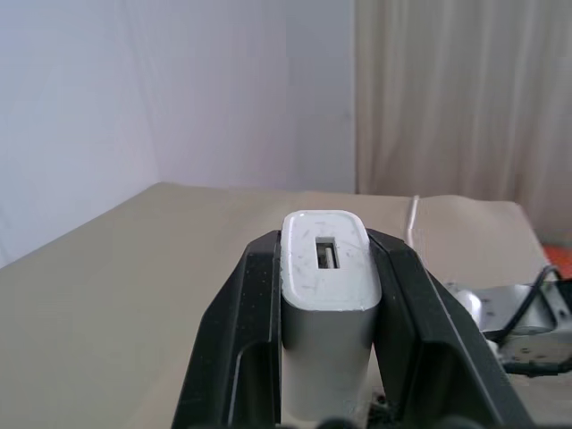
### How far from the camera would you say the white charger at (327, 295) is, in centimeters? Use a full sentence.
In camera coordinates, the white charger at (327, 295) has a depth of 7 cm.

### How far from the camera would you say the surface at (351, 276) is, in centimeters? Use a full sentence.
In camera coordinates, the surface at (351, 276) has a depth of 8 cm.

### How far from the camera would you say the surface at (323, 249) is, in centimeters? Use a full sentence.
In camera coordinates, the surface at (323, 249) has a depth of 9 cm.

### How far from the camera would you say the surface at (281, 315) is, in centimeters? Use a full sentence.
In camera coordinates, the surface at (281, 315) has a depth of 7 cm.

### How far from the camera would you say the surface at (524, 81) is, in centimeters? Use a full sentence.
In camera coordinates, the surface at (524, 81) has a depth of 131 cm.

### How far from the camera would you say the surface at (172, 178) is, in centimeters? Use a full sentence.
In camera coordinates, the surface at (172, 178) has a depth of 93 cm.

